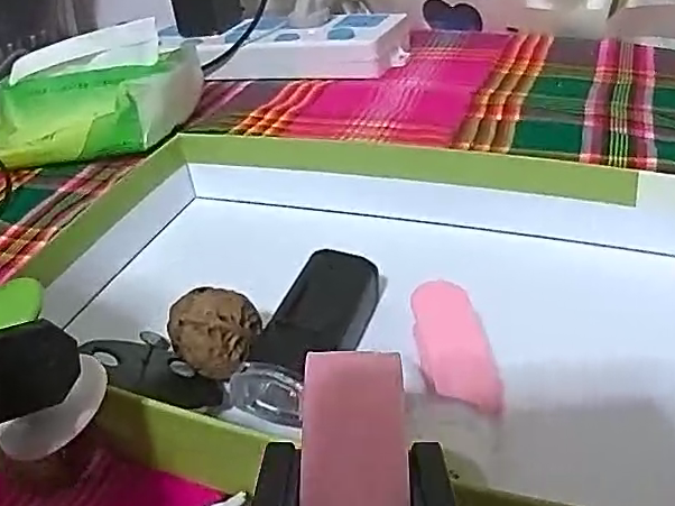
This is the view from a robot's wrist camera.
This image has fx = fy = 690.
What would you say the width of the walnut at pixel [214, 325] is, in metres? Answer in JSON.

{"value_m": 0.028}

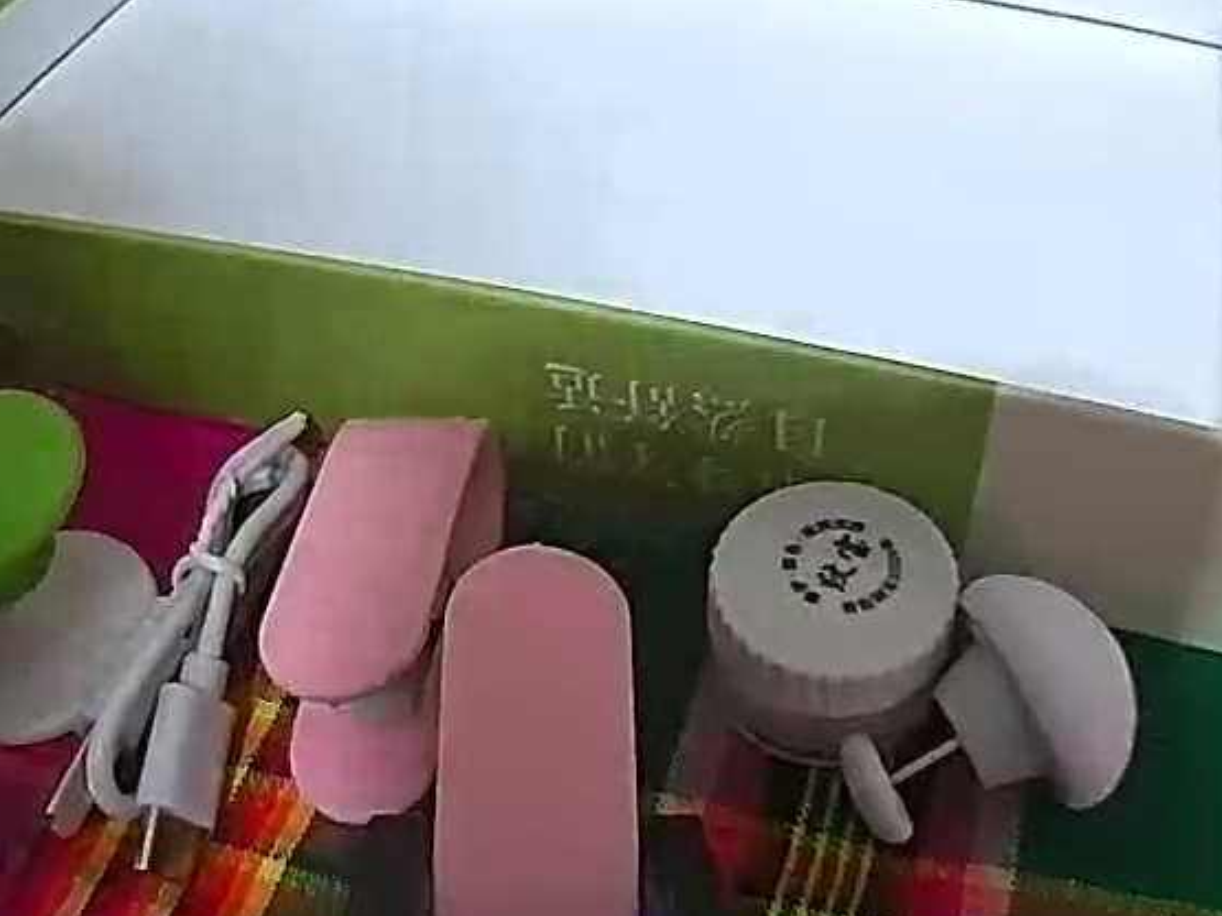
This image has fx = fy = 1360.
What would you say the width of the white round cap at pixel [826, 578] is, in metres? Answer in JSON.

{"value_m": 0.026}

